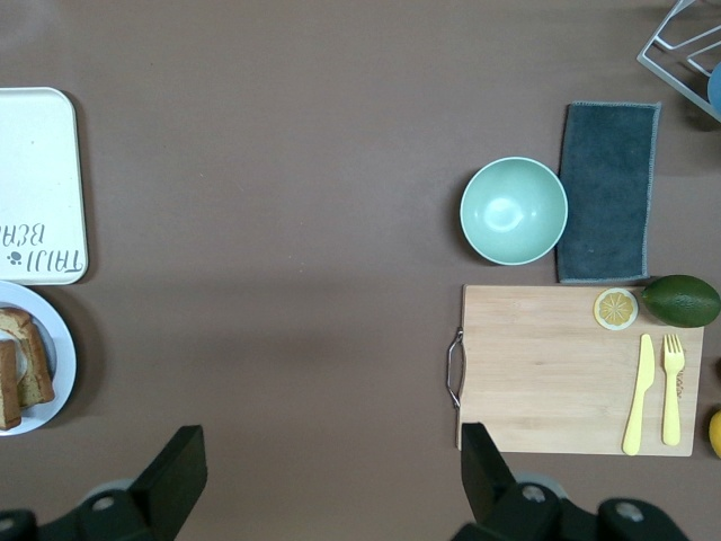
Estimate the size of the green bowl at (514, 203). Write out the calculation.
Real span ≈ 13.4 cm
Edges: (513, 157), (513, 264)
Span in the image = 264 - 157 = 107 px
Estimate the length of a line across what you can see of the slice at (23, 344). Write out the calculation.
Real span ≈ 13.4 cm
Edges: (14, 307), (39, 402)
Span in the image = sqrt((39 - 14)^2 + (402 - 307)^2) = 98 px
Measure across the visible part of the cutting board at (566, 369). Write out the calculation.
Real span ≈ 32.4 cm
Edges: (465, 366), (698, 374)
Span in the image = sqrt((698 - 465)^2 + (374 - 366)^2) = 233 px
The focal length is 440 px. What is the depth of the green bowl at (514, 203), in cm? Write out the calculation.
Distance = focal length * real span / span in the image = 440 * 13.4 / 107 = 55.1 cm
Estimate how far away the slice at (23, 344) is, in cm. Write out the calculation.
Distance = focal length * real span / span in the image = 440 * 13.4 / 98 = 60.2 cm
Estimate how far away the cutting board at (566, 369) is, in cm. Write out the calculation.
Distance = focal length * real span / span in the image = 440 * 32.4 / 233 = 61.2 cm
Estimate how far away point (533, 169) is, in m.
0.546
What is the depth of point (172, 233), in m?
0.603
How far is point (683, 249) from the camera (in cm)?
58.9
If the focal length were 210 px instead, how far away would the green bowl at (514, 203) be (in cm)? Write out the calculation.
Distance = focal length * real span / span in the image = 210 * 13.4 / 107 = 26.3 cm
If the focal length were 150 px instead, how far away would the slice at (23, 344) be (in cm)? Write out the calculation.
Distance = focal length * real span / span in the image = 150 * 13.4 / 98 = 20.5 cm
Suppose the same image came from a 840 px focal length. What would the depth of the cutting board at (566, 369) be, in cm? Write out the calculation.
Distance = focal length * real span / span in the image = 840 * 32.4 / 233 = 116.8 cm
